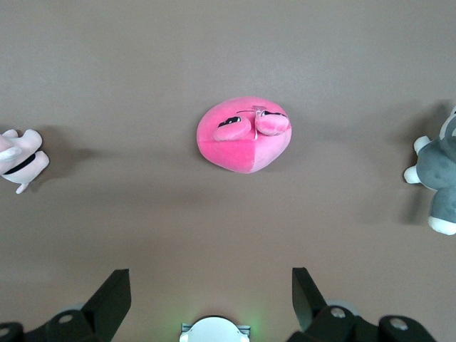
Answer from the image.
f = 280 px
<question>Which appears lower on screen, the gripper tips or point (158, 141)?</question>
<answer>The gripper tips.</answer>
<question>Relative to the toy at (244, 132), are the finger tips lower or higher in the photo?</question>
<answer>Lower.</answer>
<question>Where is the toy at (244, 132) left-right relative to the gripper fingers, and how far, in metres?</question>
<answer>Right by 0.038 m.</answer>
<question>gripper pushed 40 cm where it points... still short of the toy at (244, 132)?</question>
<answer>Nope.</answer>
